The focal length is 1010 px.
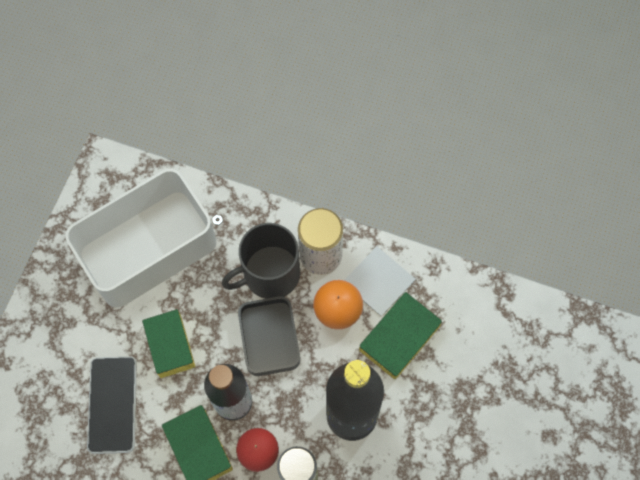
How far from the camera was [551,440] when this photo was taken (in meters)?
1.476

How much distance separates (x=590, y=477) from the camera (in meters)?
1.458

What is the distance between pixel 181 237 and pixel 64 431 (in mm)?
339

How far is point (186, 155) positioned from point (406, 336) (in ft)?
3.855

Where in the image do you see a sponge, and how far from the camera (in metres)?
(168, 343), 1.492 metres

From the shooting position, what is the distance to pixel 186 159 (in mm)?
2518

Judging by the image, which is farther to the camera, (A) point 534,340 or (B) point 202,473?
(A) point 534,340

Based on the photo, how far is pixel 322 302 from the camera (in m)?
1.484

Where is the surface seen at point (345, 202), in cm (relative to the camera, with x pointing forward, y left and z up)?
(247.6, -6.2, 9.2)

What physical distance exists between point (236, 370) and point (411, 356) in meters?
0.273

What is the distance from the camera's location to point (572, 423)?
1.484m

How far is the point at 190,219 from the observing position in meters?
1.591

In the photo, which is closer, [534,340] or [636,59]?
[534,340]

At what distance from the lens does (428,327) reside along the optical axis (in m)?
1.503

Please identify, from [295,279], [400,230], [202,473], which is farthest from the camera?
[400,230]

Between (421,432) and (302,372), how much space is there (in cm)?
19.6

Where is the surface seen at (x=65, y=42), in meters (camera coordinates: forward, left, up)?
(2.630, 0.660, 0.512)

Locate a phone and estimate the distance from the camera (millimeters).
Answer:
(112, 405), 1490 millimeters

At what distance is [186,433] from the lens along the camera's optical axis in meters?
1.445
